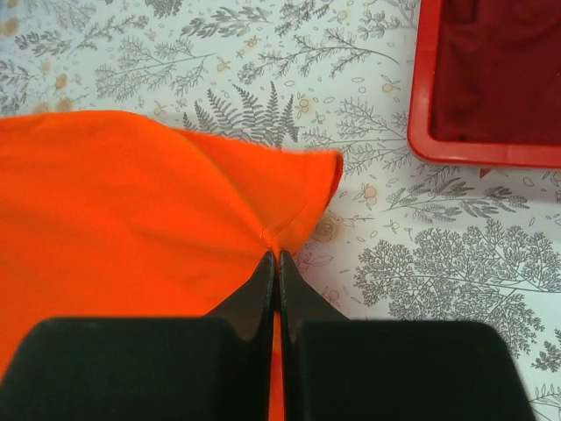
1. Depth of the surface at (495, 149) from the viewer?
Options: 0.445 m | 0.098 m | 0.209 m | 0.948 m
0.209 m
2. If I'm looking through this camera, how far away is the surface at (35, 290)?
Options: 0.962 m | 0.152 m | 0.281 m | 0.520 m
0.281 m
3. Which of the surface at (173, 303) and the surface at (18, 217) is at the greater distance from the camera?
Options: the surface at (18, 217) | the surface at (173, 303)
the surface at (18, 217)
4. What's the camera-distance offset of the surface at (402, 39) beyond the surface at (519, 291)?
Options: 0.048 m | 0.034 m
0.048 m
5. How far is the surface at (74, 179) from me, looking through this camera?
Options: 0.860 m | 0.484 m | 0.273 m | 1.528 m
0.273 m
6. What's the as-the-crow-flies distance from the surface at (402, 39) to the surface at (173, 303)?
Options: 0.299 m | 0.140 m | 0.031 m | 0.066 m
0.299 m
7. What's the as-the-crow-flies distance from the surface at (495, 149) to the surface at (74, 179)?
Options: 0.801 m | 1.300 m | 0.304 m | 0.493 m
0.304 m
